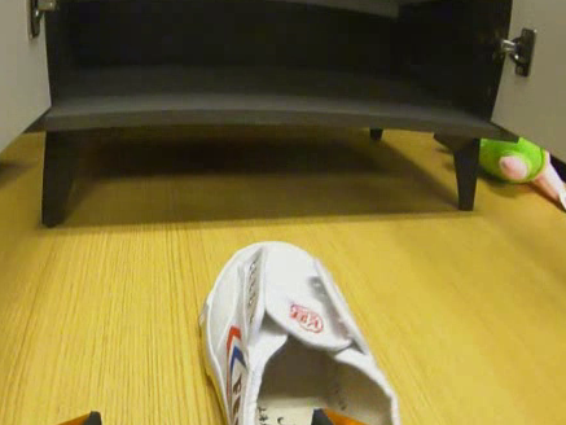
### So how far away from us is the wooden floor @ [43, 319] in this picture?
Approx. 25.2 cm

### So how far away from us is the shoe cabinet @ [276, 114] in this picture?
Approx. 32.6 cm

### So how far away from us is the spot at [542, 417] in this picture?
Approx. 22.2 cm

